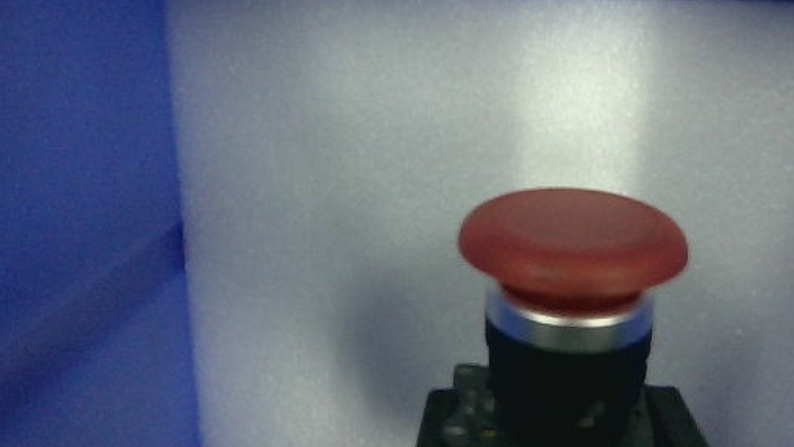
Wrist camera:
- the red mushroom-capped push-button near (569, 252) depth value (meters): 0.121
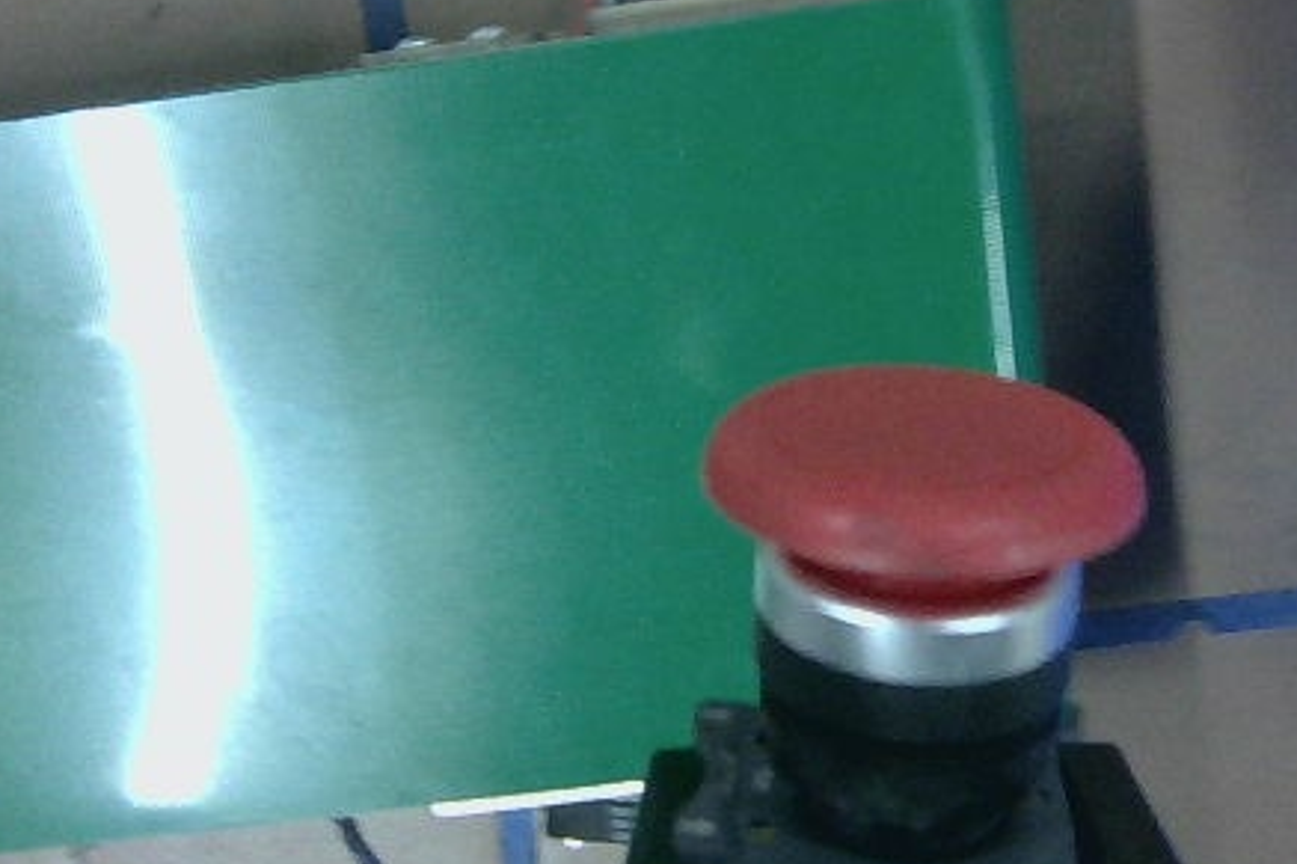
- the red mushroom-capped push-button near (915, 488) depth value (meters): 0.124
